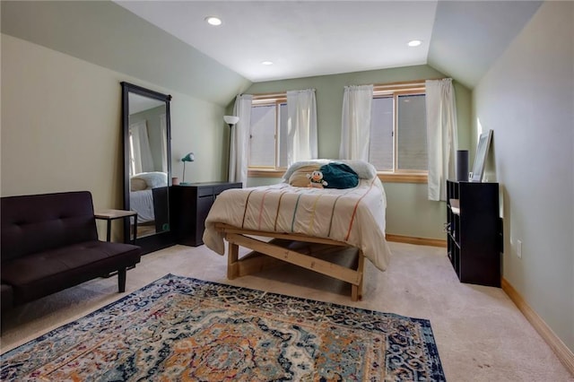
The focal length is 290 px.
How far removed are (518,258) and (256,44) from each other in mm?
3353

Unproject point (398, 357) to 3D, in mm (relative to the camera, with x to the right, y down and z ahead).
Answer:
(610, 909, 1596)

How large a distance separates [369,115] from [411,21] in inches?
57.8

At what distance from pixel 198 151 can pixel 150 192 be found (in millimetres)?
1199

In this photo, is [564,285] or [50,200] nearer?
[564,285]

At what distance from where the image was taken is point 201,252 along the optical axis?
3629 mm

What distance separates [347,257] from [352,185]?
2.78ft

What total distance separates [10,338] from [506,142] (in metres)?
3.85

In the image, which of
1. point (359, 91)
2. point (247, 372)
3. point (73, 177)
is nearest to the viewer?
point (247, 372)

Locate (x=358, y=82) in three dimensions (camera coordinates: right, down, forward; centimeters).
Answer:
(106, -162, 435)

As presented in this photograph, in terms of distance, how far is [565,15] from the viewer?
158 centimetres

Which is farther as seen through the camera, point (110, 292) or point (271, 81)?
point (271, 81)

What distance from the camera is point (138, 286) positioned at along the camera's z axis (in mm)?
2545

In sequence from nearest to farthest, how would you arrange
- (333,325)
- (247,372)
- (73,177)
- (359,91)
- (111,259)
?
1. (247,372)
2. (333,325)
3. (111,259)
4. (73,177)
5. (359,91)

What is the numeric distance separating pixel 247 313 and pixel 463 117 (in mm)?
3687

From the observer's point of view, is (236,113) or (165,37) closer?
(165,37)

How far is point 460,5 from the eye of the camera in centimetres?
237

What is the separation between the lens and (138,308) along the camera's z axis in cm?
214

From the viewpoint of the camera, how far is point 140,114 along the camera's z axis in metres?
3.54

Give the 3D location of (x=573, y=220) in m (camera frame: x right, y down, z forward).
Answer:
(1.49, 0.15, 1.52)

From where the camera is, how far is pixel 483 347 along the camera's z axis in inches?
66.7

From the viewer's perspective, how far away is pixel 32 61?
2514mm

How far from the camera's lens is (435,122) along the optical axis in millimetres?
3926
